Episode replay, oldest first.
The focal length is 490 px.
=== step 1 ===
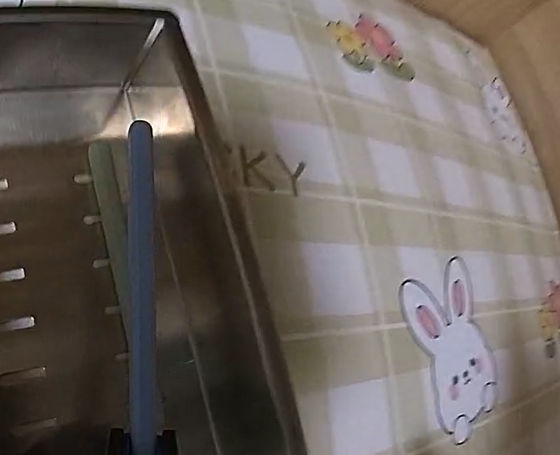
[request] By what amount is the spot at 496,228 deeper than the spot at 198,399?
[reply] 0.173 m
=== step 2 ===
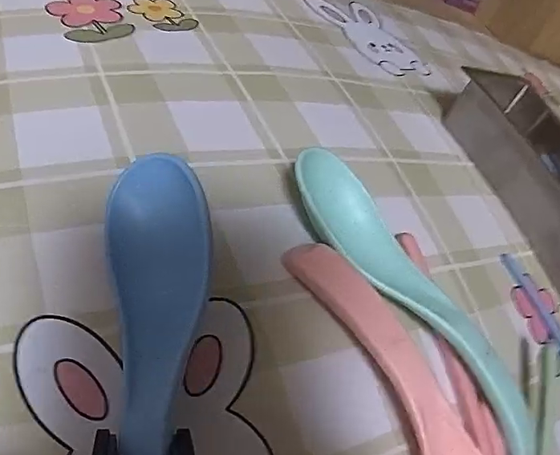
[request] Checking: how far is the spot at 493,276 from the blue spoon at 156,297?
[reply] 0.172 m
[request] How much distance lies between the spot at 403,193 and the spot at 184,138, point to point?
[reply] 0.106 m
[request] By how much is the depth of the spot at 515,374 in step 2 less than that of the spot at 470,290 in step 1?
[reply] 0.084 m
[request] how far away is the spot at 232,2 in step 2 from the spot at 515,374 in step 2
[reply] 0.260 m
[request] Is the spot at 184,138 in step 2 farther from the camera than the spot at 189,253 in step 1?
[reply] yes
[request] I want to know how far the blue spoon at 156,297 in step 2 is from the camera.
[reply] 0.132 m
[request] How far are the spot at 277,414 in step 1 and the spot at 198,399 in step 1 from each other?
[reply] 0.039 m
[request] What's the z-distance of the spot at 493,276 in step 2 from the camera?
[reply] 0.230 m
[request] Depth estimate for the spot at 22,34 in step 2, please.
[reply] 0.208 m
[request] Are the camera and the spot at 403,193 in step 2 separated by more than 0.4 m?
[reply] no
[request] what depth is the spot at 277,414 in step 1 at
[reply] 0.130 m
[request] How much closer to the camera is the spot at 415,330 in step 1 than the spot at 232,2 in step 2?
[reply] 0.056 m
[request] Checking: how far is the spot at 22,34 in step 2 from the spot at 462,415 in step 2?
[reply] 0.257 m
